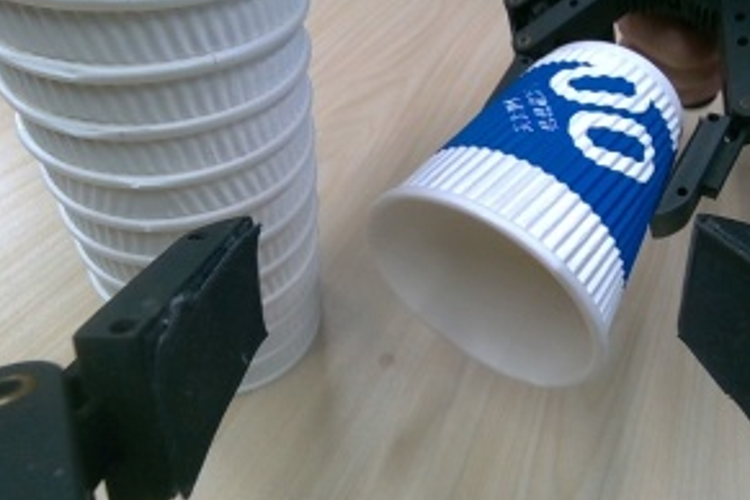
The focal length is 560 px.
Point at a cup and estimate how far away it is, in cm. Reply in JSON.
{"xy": [506, 233], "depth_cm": 12.4}
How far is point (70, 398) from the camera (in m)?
0.06
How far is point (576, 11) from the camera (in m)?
0.21
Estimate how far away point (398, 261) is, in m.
0.17
